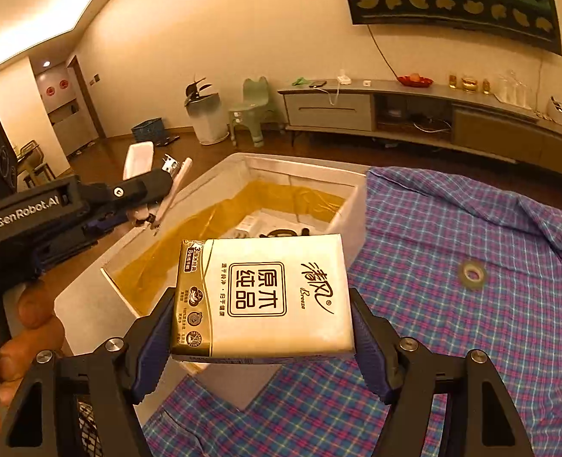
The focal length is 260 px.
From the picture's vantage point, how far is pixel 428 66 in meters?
1.248

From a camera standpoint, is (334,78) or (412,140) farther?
(334,78)

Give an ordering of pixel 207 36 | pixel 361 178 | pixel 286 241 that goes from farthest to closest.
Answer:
pixel 207 36 → pixel 361 178 → pixel 286 241

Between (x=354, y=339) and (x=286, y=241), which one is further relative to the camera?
(x=286, y=241)

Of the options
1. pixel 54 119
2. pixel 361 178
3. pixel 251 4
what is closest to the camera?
pixel 361 178

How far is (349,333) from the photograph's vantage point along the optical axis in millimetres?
94

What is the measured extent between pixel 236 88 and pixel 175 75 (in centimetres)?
88.6

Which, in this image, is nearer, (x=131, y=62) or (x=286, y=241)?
(x=286, y=241)

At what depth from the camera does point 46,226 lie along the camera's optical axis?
0.083 metres

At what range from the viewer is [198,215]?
1.293 feet

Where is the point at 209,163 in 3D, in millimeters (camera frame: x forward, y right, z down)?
(1997, -564, -518)

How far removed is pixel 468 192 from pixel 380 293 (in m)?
0.310

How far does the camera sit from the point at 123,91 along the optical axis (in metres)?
2.980

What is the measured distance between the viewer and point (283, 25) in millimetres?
1521

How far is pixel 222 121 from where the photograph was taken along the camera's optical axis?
89.25 inches

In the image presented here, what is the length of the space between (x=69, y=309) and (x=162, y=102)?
10.096 ft

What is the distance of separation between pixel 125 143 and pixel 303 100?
10.115 feet

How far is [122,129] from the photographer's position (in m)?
3.615

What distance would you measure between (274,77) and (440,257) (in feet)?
6.549

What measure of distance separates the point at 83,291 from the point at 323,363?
48.1 centimetres

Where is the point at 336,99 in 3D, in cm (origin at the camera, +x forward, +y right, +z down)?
(143.9, 35.0, -77.8)

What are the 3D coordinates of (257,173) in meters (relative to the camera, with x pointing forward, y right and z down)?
(0.448, -0.040, -0.095)

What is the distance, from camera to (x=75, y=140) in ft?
12.224
